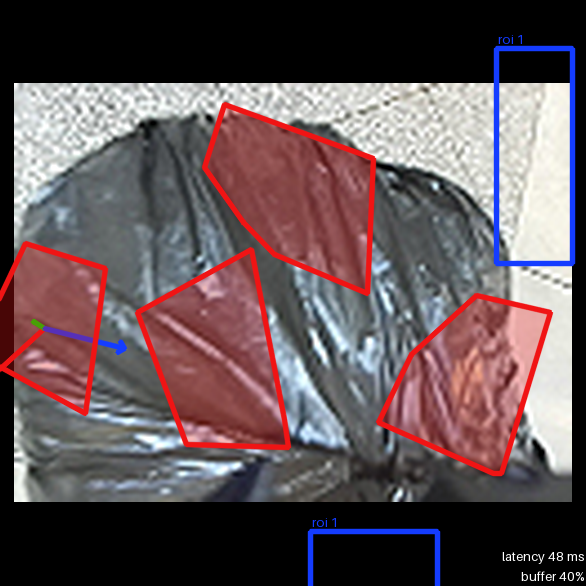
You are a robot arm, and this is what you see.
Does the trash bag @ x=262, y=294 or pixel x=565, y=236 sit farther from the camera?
pixel x=565, y=236
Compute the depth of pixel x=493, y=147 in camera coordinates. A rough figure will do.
117 cm
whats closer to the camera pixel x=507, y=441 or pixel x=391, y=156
pixel x=507, y=441
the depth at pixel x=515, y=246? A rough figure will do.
111 cm
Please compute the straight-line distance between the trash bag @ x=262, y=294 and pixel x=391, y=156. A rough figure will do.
95 cm
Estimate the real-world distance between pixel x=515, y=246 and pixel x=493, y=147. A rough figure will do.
31 cm
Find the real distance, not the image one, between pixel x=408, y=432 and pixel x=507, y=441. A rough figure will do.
6 cm
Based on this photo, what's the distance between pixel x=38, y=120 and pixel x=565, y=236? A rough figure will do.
139 cm
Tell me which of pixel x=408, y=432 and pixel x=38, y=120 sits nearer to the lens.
pixel x=408, y=432
